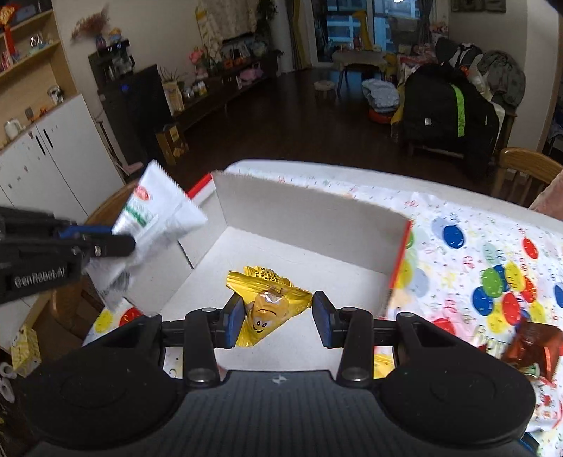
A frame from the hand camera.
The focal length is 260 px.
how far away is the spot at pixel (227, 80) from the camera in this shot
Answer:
The image puts the spot at pixel (227, 80) at a depth of 2.67 metres.
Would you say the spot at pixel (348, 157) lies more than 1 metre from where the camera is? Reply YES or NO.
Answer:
YES
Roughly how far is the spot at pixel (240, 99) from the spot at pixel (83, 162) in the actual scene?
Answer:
Measured in 3D, the distance from the spot at pixel (240, 99) to the spot at pixel (83, 162) is 2.28 metres.
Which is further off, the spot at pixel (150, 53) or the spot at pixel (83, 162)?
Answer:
Of the spot at pixel (150, 53) and the spot at pixel (83, 162), the camera is farther from the spot at pixel (150, 53).
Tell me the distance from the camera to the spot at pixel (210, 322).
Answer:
The spot at pixel (210, 322) sits 0.09 metres from the camera.
